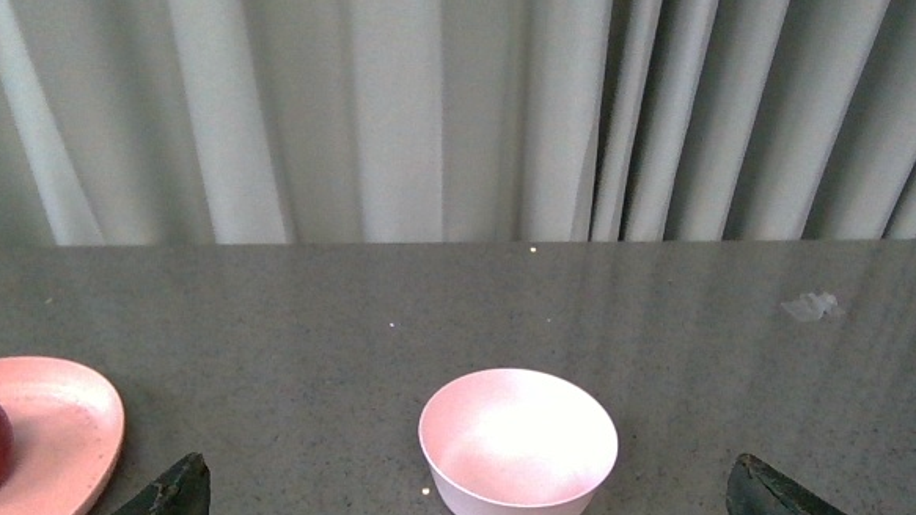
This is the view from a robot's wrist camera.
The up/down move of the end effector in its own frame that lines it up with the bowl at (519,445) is 218 mm down.
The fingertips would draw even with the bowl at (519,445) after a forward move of 262 mm.
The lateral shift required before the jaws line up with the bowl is 62 mm right.
